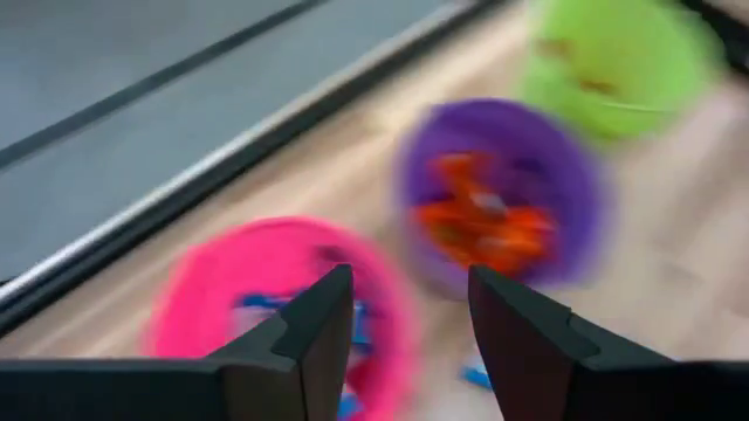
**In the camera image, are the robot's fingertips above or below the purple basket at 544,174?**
below

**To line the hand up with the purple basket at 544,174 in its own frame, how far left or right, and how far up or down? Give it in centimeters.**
12.6 centimeters to the right, 2.0 centimeters down

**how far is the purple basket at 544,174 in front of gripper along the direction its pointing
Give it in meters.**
0.207 meters

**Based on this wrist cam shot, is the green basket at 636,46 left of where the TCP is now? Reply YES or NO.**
NO

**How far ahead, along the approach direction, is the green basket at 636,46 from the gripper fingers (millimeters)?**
306 millimeters

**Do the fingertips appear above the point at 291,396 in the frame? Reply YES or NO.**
YES

